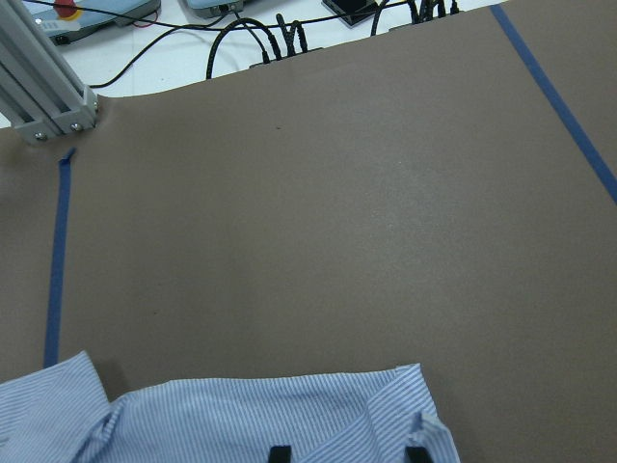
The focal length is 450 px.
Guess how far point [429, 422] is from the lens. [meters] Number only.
0.236

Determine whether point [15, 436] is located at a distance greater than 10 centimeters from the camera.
Yes

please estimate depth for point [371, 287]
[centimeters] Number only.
29.3

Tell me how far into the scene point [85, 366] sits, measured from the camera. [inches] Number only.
11.3

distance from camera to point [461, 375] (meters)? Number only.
0.260

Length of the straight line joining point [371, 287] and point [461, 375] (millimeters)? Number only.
75

